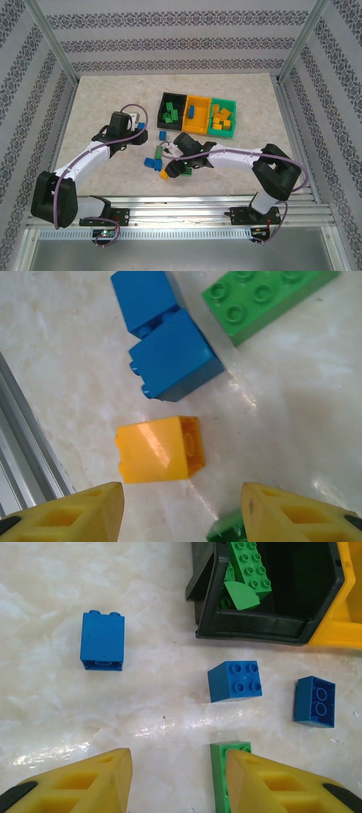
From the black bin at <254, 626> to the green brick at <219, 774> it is 138 mm.
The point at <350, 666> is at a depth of 280 mm.
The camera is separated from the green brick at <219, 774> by 192 mm.
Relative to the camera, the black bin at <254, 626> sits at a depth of 207 mm.
